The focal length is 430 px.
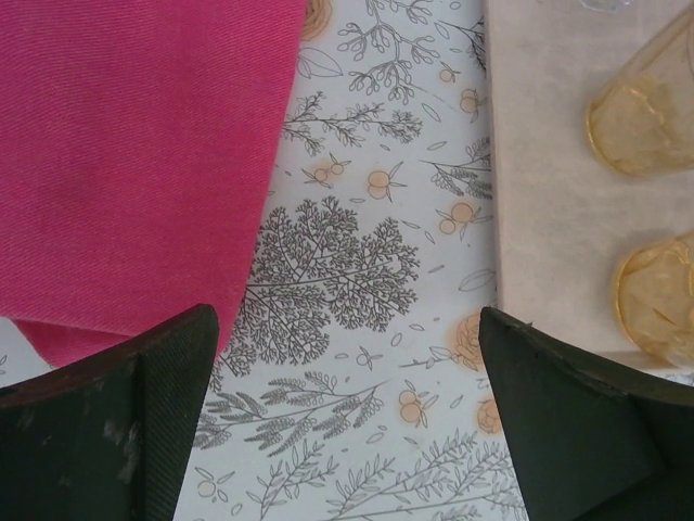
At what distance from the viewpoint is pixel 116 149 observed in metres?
0.18

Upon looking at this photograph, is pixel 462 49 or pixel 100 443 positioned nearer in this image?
pixel 100 443

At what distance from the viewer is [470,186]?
228mm

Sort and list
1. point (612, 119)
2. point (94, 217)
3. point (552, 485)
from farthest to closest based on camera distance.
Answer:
1. point (612, 119)
2. point (94, 217)
3. point (552, 485)

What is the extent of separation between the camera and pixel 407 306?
22.1 cm

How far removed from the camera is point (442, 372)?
0.22 meters

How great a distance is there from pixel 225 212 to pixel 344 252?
63 mm

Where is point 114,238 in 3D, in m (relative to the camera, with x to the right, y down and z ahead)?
(-0.095, -0.010, 0.176)

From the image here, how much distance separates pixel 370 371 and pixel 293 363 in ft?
0.13

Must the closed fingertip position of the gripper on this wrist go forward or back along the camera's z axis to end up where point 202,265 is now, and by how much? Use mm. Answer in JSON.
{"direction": "forward", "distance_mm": 41}

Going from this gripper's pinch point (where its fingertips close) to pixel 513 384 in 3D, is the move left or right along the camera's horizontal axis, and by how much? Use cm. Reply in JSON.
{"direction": "right", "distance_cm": 4.6}

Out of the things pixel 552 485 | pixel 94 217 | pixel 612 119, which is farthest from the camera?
pixel 612 119

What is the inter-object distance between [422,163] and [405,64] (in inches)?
2.19

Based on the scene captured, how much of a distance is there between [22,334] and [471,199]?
0.24 m

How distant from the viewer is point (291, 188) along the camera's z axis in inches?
8.67

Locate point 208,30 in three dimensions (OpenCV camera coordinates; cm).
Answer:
(-6.2, -10.7, 19.6)

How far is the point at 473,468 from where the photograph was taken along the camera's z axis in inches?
8.55

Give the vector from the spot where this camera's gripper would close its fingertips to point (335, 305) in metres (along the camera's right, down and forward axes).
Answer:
(-0.005, 0.004, 0.068)

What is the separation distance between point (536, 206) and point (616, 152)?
5.0 centimetres

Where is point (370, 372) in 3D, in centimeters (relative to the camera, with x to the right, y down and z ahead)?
(1.4, 5.7, 21.7)

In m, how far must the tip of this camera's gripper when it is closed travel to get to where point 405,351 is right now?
0.08

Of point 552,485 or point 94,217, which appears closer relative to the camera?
point 552,485

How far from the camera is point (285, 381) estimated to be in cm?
21.3

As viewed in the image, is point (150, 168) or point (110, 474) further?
point (150, 168)

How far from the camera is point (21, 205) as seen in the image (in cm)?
16.1

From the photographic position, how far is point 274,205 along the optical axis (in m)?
0.22

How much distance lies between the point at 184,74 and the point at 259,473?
194 mm
